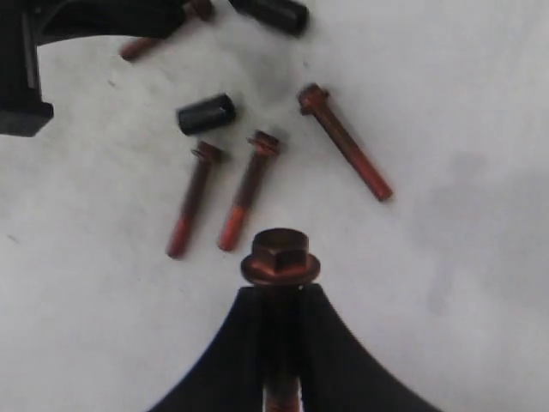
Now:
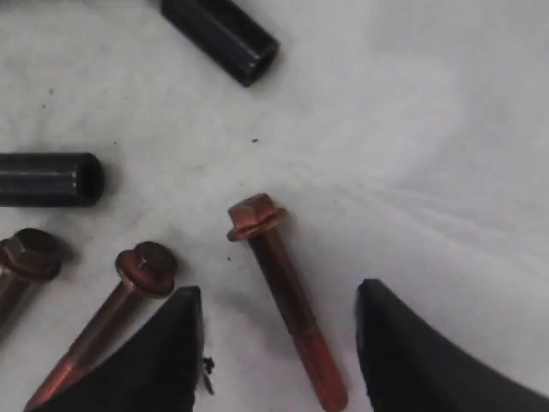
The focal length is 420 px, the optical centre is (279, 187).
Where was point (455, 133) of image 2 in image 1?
out of view
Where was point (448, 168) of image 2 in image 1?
out of view
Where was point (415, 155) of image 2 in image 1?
out of view
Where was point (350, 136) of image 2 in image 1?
out of view
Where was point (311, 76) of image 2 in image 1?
out of view
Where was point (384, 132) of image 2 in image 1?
out of view
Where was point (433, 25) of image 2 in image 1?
out of view
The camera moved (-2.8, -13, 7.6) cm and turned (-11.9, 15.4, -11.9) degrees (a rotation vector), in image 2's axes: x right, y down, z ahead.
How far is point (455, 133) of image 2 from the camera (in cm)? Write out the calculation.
Match in image 1: out of view, so can't triangulate
Estimated depth ~ 12.8 cm
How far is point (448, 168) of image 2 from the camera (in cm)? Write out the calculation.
Match in image 1: out of view, so can't triangulate
Estimated depth ~ 12.9 cm
